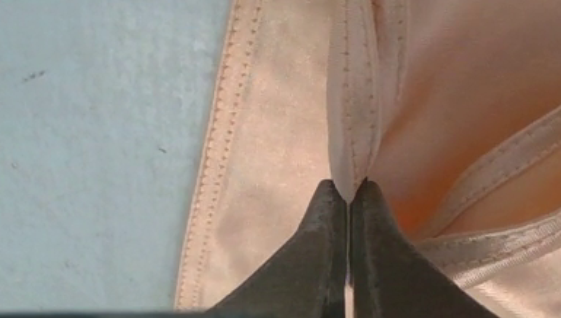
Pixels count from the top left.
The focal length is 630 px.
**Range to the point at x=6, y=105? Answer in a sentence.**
I'd estimate 181 millimetres.

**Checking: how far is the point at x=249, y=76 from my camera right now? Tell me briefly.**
Estimated at 162 millimetres.

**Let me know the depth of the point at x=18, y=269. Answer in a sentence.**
It's 226 millimetres away.

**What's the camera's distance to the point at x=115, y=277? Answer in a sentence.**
It's about 222 millimetres away.

